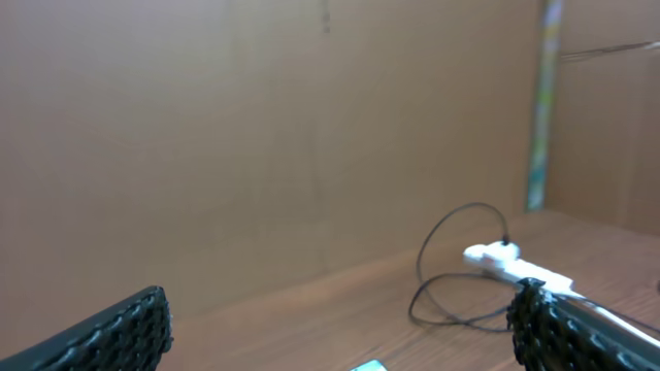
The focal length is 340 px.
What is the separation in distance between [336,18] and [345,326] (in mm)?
592

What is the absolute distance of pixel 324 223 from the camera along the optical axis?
2.429 feet

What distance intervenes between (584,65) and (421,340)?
848 millimetres

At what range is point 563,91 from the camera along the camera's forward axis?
3.065 ft

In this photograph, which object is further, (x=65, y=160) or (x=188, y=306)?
(x=188, y=306)

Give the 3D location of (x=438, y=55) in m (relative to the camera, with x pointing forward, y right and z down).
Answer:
(0.797, 0.257, -0.313)

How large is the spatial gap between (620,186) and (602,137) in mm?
131

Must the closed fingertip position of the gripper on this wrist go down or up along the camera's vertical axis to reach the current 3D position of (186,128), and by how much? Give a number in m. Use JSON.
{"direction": "up", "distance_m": 0.137}

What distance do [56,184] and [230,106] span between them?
0.306m

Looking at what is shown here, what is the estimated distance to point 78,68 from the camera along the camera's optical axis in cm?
52.2

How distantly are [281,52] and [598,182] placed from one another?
2.912 feet

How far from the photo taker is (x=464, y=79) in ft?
2.758

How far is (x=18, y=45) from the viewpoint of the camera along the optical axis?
0.490 meters

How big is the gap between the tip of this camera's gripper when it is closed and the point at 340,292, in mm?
609

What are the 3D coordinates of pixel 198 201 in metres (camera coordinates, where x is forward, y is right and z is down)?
(0.624, -0.247, 0.029)

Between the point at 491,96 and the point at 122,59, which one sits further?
the point at 491,96

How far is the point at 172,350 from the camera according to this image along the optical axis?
1.780ft

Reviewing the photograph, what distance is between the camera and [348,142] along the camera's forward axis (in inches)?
29.00

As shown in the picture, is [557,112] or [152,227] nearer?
[152,227]

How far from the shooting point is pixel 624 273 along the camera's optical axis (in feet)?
2.159

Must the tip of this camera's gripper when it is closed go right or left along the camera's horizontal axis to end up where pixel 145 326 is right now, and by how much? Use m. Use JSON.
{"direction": "left", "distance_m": 0.041}

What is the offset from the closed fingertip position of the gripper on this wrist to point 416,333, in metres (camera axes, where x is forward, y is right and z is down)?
(0.447, 0.139, 0.206)

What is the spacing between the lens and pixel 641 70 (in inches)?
30.47

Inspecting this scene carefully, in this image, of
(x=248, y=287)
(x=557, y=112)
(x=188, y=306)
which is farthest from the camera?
(x=557, y=112)

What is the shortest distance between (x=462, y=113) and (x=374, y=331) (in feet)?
1.919

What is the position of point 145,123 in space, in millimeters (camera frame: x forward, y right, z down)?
(570, -317, -108)

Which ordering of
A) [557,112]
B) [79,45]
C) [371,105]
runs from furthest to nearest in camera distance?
1. [557,112]
2. [371,105]
3. [79,45]
